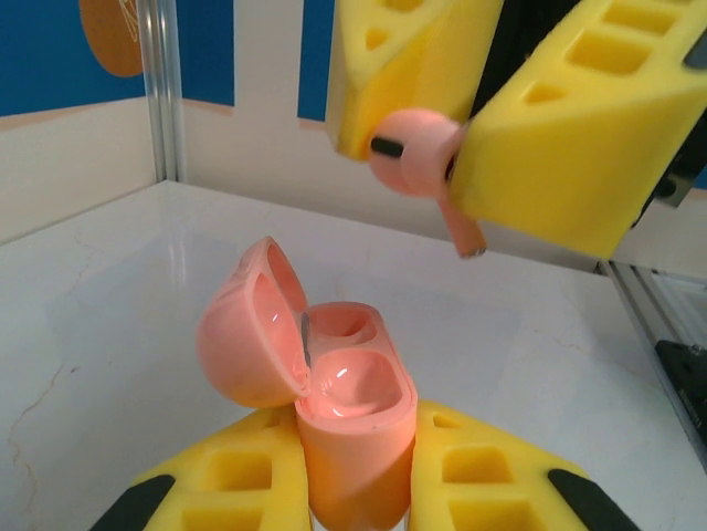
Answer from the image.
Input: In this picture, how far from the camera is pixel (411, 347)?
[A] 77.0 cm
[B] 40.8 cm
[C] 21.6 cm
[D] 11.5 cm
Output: [B] 40.8 cm
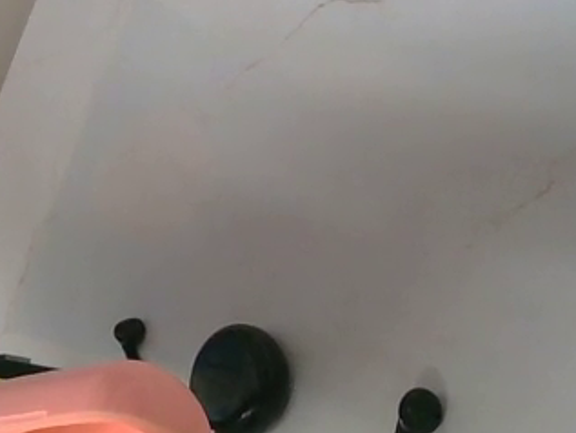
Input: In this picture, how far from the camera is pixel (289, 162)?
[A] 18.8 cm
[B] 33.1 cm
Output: [B] 33.1 cm
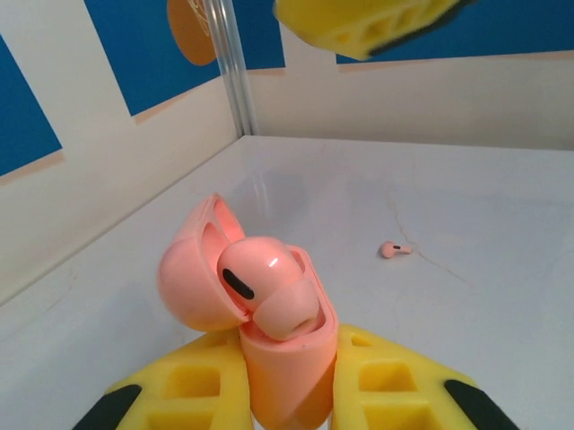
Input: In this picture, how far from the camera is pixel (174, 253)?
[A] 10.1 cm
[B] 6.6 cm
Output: [B] 6.6 cm
